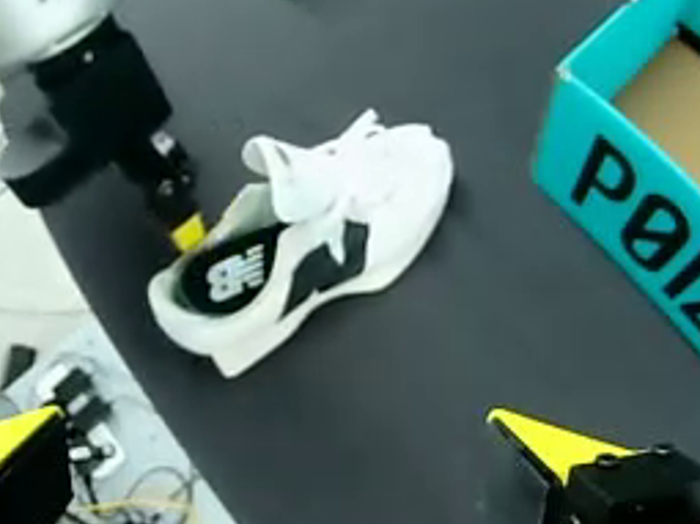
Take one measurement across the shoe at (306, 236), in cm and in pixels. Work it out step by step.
Actual span ≈ 24.6 cm
Endpoints: (218, 363), (383, 127)
Span in pixels = √((383 − 218)² + (363 − 127)²) = 288 px
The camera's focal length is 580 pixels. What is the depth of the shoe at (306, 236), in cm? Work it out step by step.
Depth = focal length × actual span / span in pixels = 580 × 24.6 / 288 = 49.5 cm
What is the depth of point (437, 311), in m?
0.489
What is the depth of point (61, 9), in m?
0.276
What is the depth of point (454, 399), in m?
0.454
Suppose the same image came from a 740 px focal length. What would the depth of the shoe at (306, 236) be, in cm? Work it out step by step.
Depth = focal length × actual span / span in pixels = 740 × 24.6 / 288 = 63.2 cm
